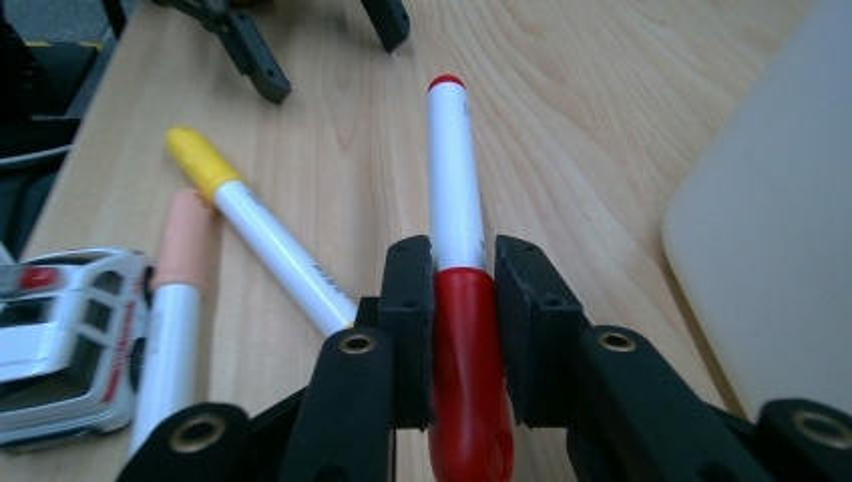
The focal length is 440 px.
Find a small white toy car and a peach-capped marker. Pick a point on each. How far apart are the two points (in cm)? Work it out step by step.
Small white toy car: at (75, 298), depth ≈ 11.8 cm
Peach-capped marker: at (179, 284), depth ≈ 14.7 cm
Gap in the image plane ≈ 1.3 cm
Depth gap = 14.7 − 11.8 = 2.9 cm
Total distance = √(gap in the image plane² + depth gap²) = √(1.3² + 2.9²) = 3.2 cm
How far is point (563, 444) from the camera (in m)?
0.138
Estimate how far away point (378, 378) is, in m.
0.061
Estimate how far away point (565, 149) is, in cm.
22.3
